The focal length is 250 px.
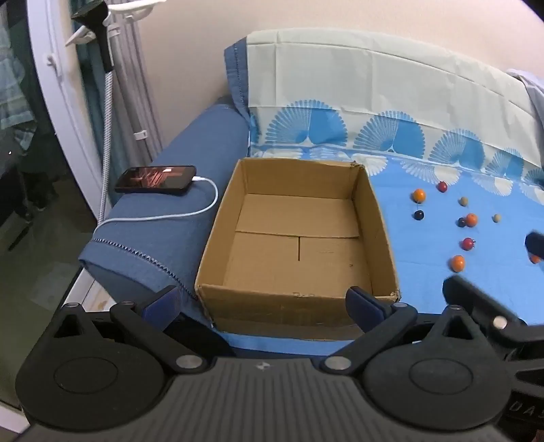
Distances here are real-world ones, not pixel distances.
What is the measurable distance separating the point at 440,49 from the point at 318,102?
0.506 meters

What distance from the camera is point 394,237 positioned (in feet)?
1.734

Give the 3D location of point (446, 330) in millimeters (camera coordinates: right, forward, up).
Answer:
(66, 69, -38)

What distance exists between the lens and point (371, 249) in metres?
0.430

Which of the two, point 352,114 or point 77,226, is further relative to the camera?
point 77,226

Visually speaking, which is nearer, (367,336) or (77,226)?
(367,336)

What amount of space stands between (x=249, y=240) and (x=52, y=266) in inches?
43.57

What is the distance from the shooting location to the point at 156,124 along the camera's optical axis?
100.6 centimetres

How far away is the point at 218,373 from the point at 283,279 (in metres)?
0.395

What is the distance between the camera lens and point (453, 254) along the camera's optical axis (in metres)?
0.471

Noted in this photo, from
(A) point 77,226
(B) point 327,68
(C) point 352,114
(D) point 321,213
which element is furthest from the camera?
(A) point 77,226

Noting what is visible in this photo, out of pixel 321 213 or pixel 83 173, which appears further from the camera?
pixel 83 173

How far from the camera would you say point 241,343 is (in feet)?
1.286

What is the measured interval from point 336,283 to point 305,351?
0.432ft

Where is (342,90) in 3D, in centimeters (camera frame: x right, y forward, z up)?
(24.2, 68.2, 42.6)

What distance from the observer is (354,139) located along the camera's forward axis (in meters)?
0.760

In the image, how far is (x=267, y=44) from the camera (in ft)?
2.102

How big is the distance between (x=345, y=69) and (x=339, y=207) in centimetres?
45.4

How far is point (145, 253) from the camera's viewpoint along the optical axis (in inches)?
13.09

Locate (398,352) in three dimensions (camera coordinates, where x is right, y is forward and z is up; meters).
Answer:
(0.038, 0.059, -0.036)

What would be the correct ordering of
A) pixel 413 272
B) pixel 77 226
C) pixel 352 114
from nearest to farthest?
pixel 413 272
pixel 352 114
pixel 77 226

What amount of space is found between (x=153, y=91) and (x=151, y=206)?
0.842m

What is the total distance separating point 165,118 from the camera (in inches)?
40.29
